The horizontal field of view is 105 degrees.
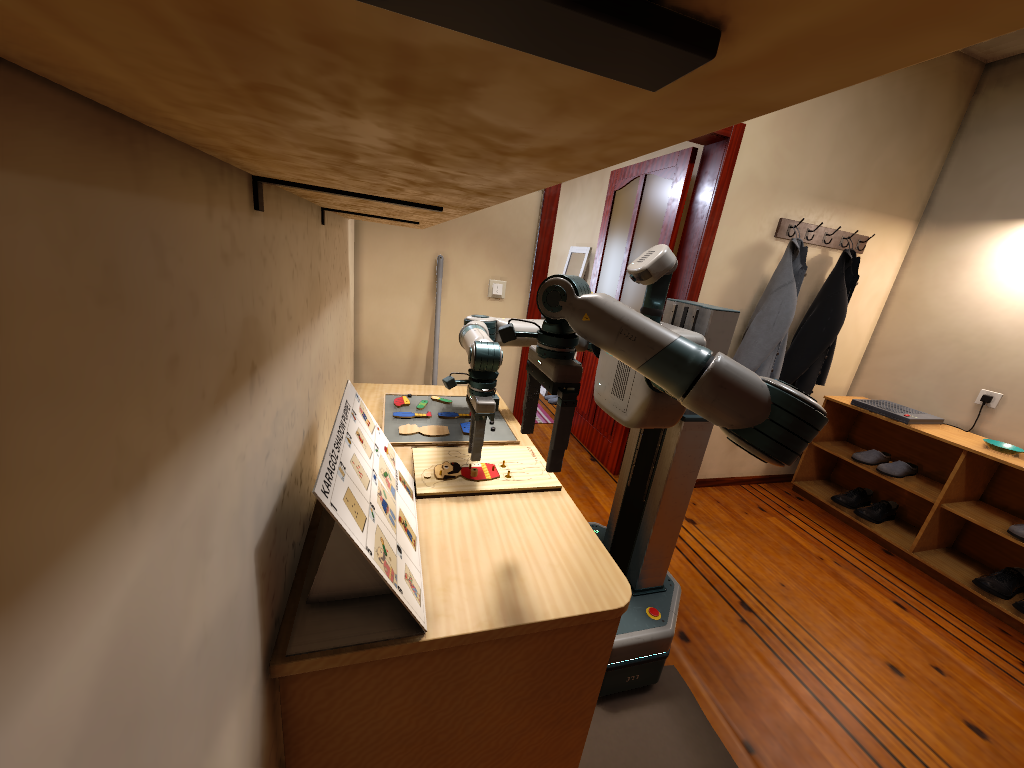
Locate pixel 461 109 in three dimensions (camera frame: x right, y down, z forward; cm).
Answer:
(-1.8, -9.6, 13.6)

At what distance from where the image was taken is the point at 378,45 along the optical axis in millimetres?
99

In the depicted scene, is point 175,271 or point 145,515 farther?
point 175,271

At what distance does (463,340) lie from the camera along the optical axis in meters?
1.072

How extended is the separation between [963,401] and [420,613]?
3143mm

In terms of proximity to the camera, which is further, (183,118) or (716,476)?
(716,476)

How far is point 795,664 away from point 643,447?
1057 mm

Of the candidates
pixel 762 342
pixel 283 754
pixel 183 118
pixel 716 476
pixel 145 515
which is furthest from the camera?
pixel 716 476

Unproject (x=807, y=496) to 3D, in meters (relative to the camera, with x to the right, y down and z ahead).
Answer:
(2.030, 0.773, 2.680)

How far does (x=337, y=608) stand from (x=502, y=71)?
2.390 ft

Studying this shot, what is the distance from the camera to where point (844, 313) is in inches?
87.90

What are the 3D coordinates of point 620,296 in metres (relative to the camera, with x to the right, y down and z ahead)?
(0.730, -0.589, 2.624)

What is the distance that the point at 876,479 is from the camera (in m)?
2.575

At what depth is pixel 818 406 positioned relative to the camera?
0.482 metres

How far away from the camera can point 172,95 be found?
16.7cm

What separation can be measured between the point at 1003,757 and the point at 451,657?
76.32 inches

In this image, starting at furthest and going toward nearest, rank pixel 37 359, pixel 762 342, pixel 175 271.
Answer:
pixel 762 342, pixel 175 271, pixel 37 359

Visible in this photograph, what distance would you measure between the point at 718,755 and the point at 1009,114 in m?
3.373

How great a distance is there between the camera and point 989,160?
213.7 centimetres

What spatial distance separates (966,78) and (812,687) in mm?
3217

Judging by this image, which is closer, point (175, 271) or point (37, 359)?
point (37, 359)

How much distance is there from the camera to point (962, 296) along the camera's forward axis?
2.221 m

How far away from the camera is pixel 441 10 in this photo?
72mm
